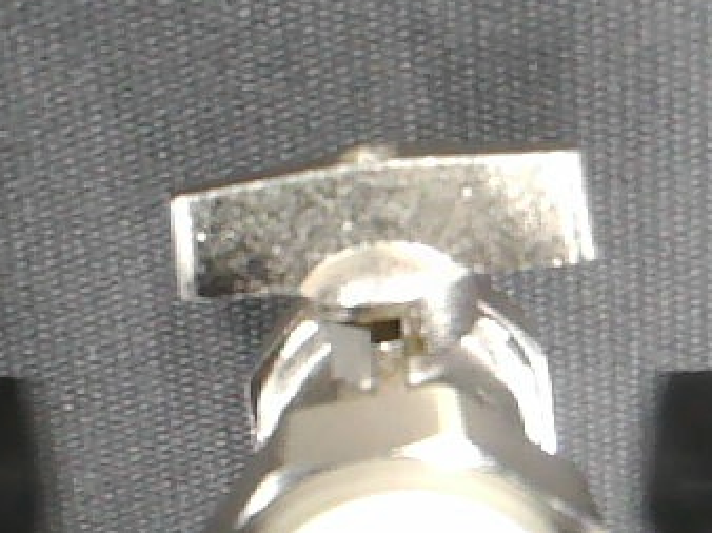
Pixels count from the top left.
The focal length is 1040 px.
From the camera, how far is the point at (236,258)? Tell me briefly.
The range from the camera to the point at (236,258) is 0.123 m.

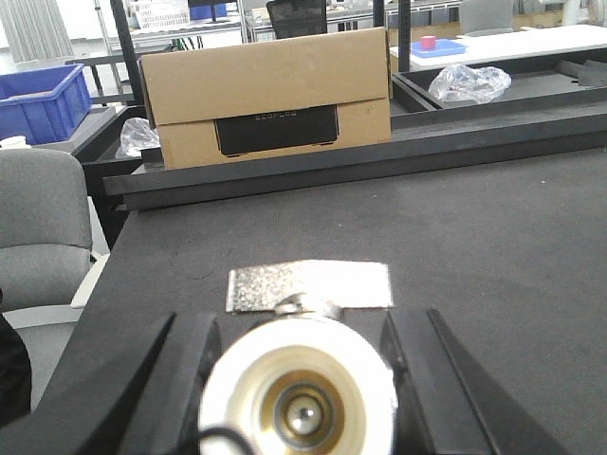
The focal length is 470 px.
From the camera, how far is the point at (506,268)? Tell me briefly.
The range from the camera to the point at (506,268) is 0.659 m.

